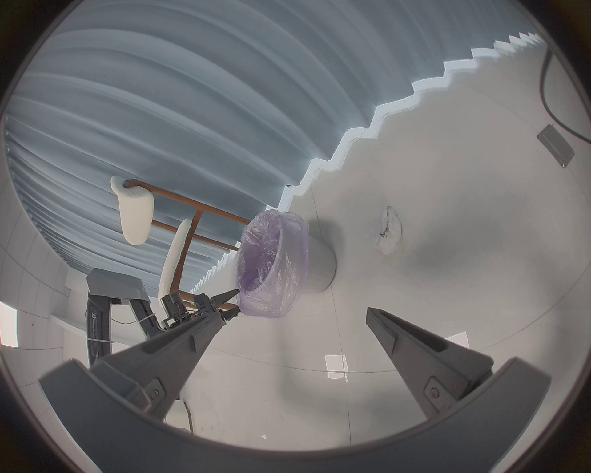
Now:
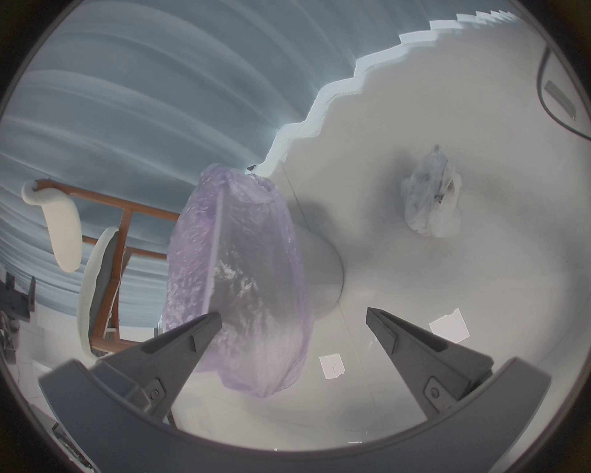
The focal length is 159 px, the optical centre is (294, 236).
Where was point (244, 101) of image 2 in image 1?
[287, 140]
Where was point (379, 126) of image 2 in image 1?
[377, 174]
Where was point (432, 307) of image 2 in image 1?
[379, 295]
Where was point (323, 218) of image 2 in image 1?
[331, 233]
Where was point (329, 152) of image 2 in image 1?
[342, 188]
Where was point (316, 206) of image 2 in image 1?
[328, 225]
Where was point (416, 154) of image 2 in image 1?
[392, 200]
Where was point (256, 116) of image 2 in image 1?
[295, 151]
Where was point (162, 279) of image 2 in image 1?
[203, 260]
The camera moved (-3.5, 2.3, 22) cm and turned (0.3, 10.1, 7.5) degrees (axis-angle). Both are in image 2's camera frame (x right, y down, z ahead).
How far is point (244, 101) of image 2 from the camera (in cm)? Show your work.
Match in image 1: (287, 140)
Lens distortion: too large to triangulate
Depth ≈ 39.1 cm
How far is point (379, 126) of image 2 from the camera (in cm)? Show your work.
Match in image 1: (377, 174)
Lens distortion: too large to triangulate
Depth ≈ 29.4 cm
